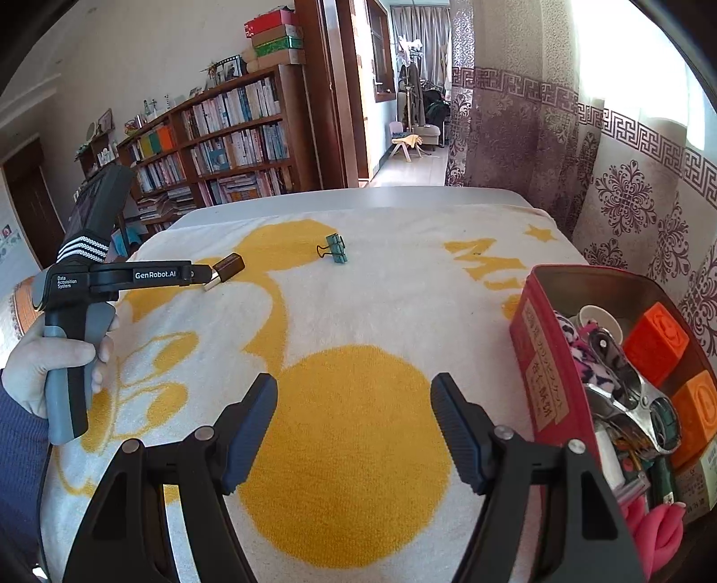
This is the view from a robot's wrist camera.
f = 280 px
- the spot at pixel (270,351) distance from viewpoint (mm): 218
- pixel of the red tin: (551,368)
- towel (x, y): (381,314)
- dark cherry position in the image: Not in frame.
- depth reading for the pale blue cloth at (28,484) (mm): No pale blue cloth visible.
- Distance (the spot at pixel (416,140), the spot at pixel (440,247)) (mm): 3396
